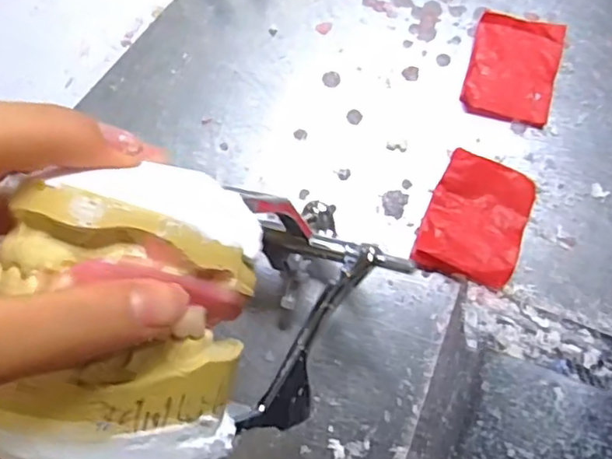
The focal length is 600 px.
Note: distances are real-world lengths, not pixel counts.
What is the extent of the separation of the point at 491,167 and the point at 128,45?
18.6cm

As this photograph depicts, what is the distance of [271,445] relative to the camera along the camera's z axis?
9.48 inches

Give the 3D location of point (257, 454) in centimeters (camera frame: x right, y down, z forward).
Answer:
(-1.8, 8.6, 24.1)

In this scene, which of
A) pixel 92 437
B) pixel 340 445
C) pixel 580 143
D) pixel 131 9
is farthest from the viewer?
pixel 131 9

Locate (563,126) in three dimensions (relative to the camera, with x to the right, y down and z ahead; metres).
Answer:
(0.119, -0.048, 0.271)

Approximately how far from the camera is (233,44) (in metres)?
0.290

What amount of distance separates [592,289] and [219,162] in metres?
0.170

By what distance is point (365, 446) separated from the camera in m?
0.240

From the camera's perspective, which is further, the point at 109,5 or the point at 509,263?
the point at 109,5

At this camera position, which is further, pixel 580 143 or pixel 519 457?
pixel 580 143

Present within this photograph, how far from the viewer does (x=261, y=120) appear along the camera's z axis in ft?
0.917

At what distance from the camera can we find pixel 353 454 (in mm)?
240

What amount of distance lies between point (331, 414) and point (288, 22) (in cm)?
18.2

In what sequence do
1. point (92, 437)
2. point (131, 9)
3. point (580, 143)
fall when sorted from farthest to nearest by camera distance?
1. point (131, 9)
2. point (580, 143)
3. point (92, 437)

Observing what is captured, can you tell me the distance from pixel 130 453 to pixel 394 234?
14.4 cm

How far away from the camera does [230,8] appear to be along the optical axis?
11.67 inches

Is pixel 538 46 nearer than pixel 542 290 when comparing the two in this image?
No

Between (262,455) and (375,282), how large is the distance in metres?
0.081

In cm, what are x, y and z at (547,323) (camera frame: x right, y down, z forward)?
(9.8, 3.7, 24.4)

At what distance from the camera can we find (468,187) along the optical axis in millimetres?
261

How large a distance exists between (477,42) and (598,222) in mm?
100

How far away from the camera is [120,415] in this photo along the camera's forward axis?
150 mm

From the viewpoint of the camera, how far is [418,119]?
27.5cm
